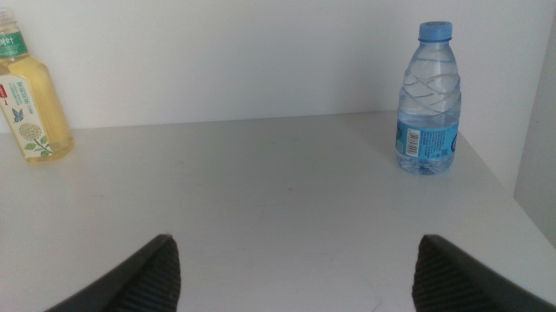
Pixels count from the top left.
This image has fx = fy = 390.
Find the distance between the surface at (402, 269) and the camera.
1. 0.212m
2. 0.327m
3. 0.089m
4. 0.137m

2. 0.327m

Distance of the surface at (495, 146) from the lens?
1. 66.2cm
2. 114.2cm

1. 66.2cm

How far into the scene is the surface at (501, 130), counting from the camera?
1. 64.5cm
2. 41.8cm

1. 64.5cm

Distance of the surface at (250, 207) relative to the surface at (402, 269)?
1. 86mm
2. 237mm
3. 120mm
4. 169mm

4. 169mm

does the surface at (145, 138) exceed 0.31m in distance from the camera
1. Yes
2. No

1. Yes

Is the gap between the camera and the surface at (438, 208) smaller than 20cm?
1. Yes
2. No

2. No

